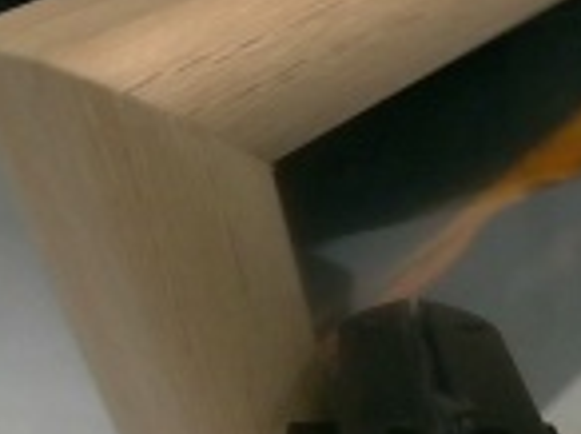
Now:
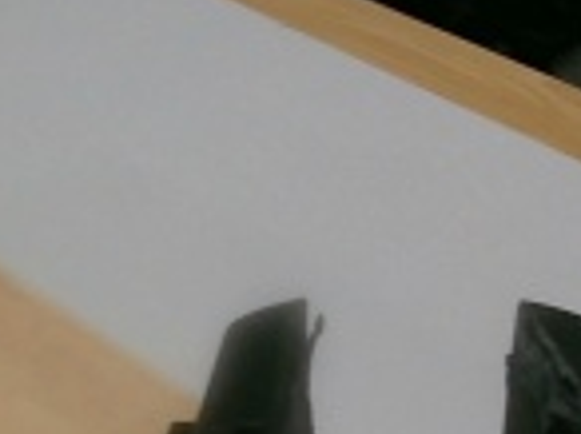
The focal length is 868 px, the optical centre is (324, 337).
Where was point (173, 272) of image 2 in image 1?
hidden
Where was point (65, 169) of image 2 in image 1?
out of view
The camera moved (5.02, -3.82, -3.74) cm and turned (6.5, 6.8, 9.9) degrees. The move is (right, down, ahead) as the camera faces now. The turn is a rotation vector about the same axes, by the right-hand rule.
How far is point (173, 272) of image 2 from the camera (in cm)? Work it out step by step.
Same point in image 1: hidden, so can't triangulate
Estimated depth ≈ 32.9 cm
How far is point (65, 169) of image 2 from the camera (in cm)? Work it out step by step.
Same point in image 1: out of view, so can't triangulate
Estimated depth ≈ 37.1 cm
